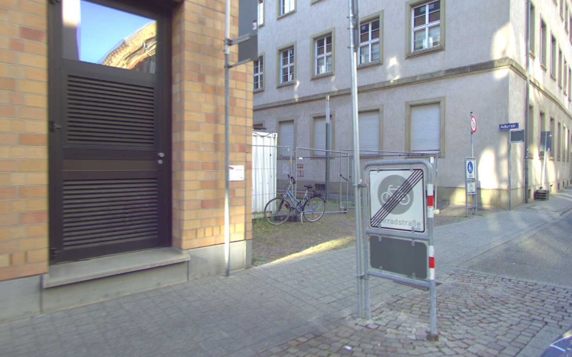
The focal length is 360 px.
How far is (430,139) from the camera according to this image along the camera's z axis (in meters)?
15.3

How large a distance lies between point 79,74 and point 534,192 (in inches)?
703

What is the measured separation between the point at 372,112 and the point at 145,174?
14271 millimetres

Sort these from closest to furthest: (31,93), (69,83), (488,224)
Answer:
(31,93) → (69,83) → (488,224)

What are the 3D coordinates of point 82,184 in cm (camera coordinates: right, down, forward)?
(-239, 7, 412)

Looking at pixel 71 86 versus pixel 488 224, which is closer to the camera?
pixel 71 86

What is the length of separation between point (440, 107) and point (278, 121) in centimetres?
953

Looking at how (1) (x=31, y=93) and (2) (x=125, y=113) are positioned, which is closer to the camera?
(1) (x=31, y=93)

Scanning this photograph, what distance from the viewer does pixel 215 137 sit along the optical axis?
4.90 metres

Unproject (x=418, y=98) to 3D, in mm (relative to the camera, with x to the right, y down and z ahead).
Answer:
(5612, -3290, 15363)

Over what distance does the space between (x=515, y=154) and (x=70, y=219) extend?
569 inches

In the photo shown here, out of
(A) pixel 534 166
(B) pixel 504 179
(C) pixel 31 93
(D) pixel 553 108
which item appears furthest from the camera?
(D) pixel 553 108

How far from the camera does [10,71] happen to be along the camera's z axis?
3326 mm

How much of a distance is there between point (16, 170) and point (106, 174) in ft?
3.26

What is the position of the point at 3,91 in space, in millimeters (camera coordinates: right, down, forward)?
(-2680, -795, 3285)

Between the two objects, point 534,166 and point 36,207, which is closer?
point 36,207

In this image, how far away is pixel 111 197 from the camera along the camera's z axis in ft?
14.1

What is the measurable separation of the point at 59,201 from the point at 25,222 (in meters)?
0.51

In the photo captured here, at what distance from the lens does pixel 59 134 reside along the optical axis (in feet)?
12.9

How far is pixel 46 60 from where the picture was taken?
12.4ft

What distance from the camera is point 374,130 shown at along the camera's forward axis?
56.4ft

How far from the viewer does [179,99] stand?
4.69 metres

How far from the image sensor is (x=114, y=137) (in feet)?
14.2
